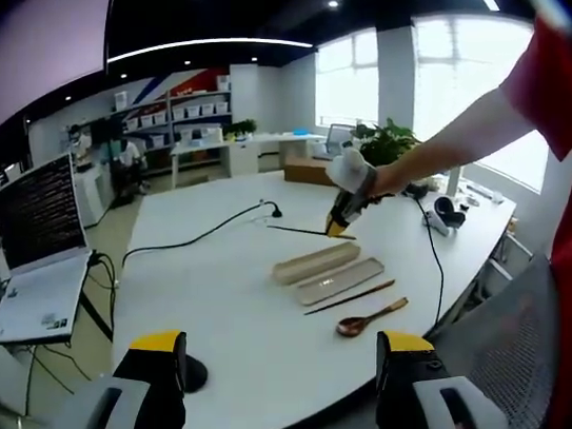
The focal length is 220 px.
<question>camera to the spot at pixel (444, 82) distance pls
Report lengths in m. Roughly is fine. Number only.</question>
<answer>1.93</answer>
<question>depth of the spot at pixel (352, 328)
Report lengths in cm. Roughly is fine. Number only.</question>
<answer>34</answer>
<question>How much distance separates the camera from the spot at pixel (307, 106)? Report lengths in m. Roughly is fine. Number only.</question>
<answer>5.05</answer>
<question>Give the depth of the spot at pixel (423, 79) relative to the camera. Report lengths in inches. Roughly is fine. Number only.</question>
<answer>86</answer>
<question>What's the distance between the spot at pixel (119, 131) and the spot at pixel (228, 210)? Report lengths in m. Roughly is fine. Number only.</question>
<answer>4.87</answer>
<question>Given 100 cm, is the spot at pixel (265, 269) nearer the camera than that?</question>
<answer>yes</answer>
